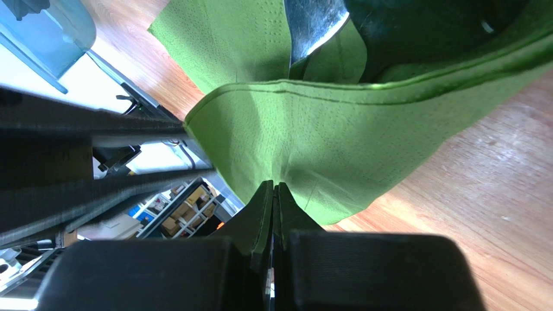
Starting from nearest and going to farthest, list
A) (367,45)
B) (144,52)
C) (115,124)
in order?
(367,45) → (115,124) → (144,52)

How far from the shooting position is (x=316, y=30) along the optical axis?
84 mm

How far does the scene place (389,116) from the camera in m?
0.078

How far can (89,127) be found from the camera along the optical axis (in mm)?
119

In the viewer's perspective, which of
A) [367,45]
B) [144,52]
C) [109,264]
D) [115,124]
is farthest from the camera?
[144,52]

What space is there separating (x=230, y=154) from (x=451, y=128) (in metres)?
0.100

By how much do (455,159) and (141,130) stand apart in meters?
0.129

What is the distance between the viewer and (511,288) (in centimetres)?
11.8

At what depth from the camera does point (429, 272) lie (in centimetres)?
3.1

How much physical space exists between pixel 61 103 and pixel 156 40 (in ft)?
0.389

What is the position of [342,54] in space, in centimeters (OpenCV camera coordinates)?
(2.1, -3.0, 8.3)

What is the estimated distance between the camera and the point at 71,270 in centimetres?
3.2

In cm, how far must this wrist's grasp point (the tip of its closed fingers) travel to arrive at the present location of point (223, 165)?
2.8

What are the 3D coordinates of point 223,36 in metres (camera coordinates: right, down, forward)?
(-0.023, -0.053, 0.126)

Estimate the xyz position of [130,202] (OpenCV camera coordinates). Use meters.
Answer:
(-0.079, 0.027, 0.154)

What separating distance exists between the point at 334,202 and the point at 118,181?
0.100 meters

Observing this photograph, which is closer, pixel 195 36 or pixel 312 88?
pixel 312 88

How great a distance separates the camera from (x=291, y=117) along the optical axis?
0.106m

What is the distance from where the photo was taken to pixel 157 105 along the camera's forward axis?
1.653 ft

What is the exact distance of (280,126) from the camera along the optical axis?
0.114m

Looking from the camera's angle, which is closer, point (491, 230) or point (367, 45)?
point (367, 45)

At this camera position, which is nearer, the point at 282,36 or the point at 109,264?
the point at 109,264

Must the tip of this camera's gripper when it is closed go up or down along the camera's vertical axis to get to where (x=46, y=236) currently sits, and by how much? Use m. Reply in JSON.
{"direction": "down", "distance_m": 0.022}

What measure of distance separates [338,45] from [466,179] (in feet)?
0.193

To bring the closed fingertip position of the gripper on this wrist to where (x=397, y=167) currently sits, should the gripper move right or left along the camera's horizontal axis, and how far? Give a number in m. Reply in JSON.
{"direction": "right", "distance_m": 0.043}

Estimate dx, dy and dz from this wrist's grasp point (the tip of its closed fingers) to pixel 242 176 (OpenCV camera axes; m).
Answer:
(-0.017, -0.005, 0.007)
